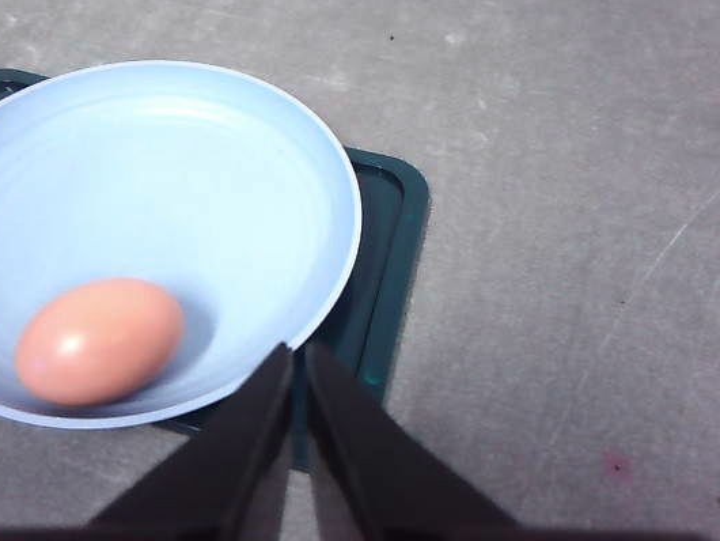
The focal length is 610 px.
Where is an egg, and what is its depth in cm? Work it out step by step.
Location: (109, 333)
Edge pixels: (72, 288), (125, 394)
Size in pixels = sqrt((125 - 72)**2 + (394 - 288)**2) = 119 px
Actual size ~ 4.2 cm
Distance = focal length * actual size / size in pixels = 610 * 4.2 / 119 = 21.5 cm
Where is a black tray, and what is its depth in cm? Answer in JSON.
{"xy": [362, 326], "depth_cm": 26.2}
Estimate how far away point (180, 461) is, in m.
0.078
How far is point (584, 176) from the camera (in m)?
0.323
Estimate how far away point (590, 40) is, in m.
0.396
